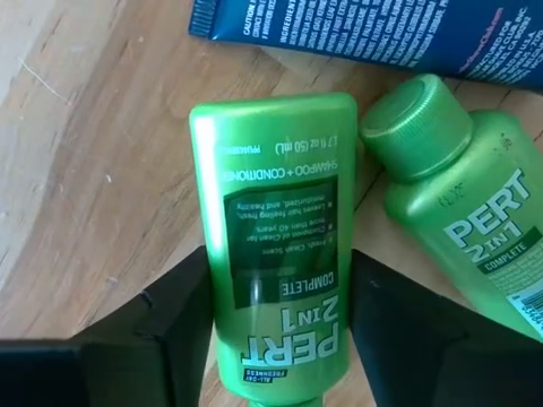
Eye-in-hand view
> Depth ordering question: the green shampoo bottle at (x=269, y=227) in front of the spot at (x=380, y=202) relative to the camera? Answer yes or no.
yes
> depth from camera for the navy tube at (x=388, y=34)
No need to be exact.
8 centimeters
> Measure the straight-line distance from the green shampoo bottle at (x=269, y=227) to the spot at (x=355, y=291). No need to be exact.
3 centimeters
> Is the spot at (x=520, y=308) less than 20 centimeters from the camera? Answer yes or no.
yes
